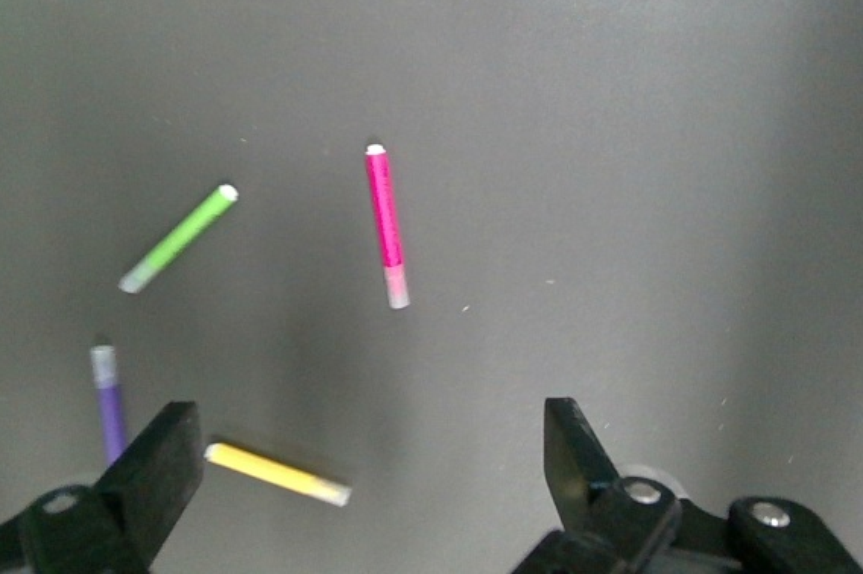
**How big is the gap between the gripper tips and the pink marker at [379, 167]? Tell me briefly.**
Estimated at 12.4 in.

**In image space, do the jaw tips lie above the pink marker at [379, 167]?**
No.

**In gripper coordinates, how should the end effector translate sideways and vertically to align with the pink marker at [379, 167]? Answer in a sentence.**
Move the gripper 0.6 in left and 2.9 in up.

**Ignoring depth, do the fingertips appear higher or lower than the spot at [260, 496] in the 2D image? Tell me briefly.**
In the 2D image, the fingertips appear higher than the spot at [260, 496].

